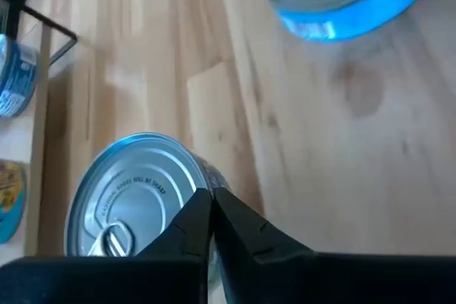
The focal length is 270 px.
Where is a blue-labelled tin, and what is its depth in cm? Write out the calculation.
Position in the image: (8, 74)
Opposite edges: (5, 115), (11, 40)
Span in the image = √((11 − 5)² + (115 − 40)²) = 75 px
Actual span ≈ 7.8 cm
Depth = focal length × actual span / span in the image = 270 × 7.8 / 75 = 28.1 cm
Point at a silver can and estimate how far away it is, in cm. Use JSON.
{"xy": [145, 176], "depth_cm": 12.9}
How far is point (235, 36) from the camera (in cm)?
19.9
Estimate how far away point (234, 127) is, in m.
0.184
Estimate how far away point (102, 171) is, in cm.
14.4
